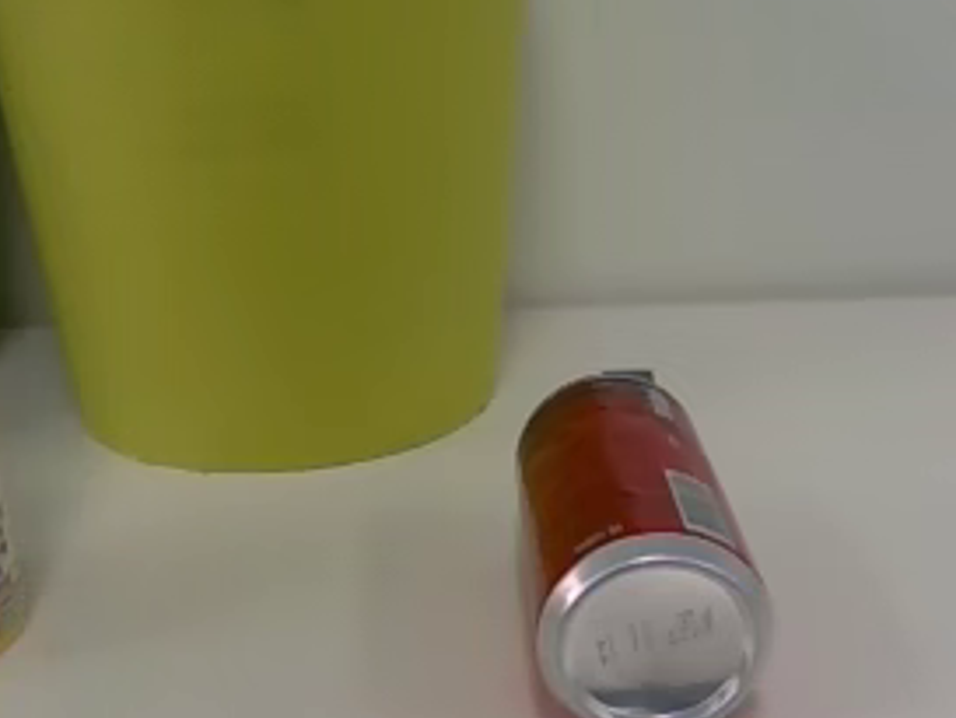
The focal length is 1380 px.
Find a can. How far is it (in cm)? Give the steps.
Location: (639, 590)
Edges: (527, 571), (743, 541)
Span in the image = sqrt((743 - 527)**2 + (571 - 541)**2) = 218 px
Real span ~ 5.0 cm
Distance = focal length * real span / span in the image = 1380 * 5.0 / 218 = 31.7 cm
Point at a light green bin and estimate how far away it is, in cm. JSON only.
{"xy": [253, 36], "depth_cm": 39.1}
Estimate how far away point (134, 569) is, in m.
0.399
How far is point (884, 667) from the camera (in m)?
0.340
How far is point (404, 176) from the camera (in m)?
0.430
